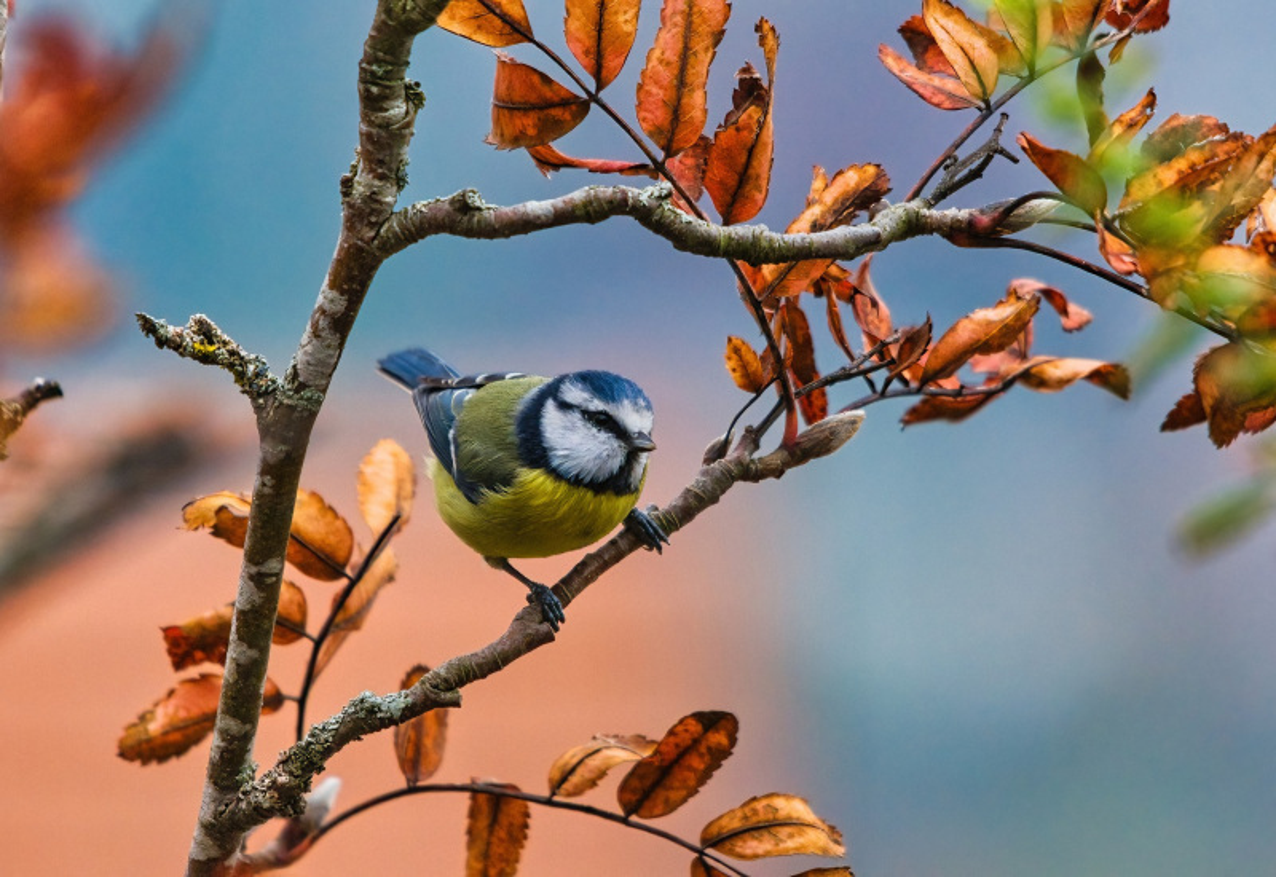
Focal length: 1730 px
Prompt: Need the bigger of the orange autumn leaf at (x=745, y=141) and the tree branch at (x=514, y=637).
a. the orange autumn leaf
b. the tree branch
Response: b.

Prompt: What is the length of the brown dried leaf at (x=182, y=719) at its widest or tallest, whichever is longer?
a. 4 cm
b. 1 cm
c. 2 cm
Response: a.

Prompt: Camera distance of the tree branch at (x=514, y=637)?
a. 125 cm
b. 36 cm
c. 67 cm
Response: b.

